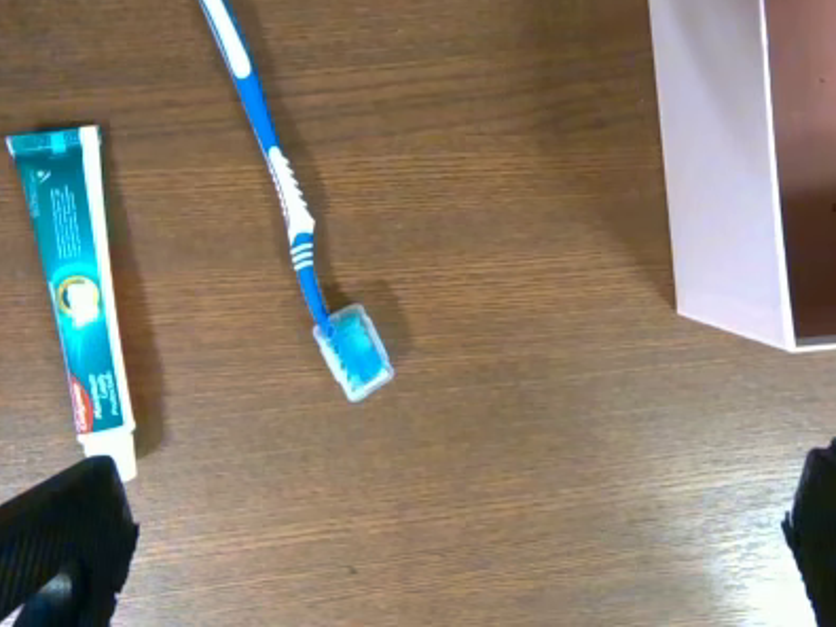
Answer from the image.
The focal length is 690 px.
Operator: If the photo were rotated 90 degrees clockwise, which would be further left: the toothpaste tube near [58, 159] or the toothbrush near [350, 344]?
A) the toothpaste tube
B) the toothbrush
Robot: B)
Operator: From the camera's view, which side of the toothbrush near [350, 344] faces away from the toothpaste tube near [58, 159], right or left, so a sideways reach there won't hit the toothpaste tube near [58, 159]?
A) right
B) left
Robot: A)
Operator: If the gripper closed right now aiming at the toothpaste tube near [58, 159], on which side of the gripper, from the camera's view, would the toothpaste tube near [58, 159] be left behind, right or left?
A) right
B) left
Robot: B)
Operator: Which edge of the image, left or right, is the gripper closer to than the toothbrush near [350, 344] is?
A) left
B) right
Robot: B)
